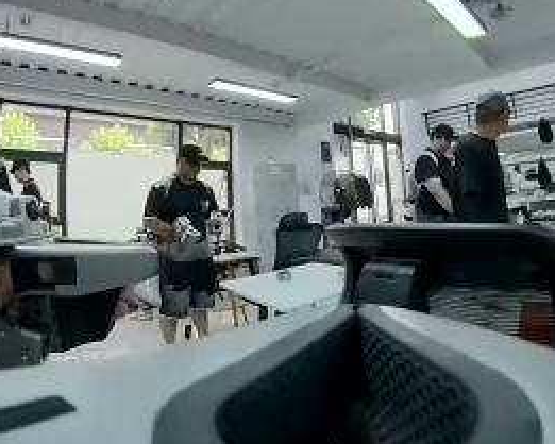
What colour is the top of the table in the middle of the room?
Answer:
White
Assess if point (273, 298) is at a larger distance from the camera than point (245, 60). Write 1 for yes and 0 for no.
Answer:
0
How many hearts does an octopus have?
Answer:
An octopus has three hearts.
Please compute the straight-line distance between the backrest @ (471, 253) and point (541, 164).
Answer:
Around 3.25 m
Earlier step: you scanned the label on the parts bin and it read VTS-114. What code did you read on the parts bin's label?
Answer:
VTS-114
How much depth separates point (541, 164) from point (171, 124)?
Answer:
Around 2.72 m
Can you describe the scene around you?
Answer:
I'm looking across a bright indoor workspace with white walls, ceiling lights and large windows. Several people in dark clothes and caps are standing around, and one near the middle is looking down at something in his hands. There's a table, a dark office chair and a fan further back, with large grey and black parts close to me.
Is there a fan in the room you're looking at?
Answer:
Yes, there is.
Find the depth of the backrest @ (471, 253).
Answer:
Around 0.26 m
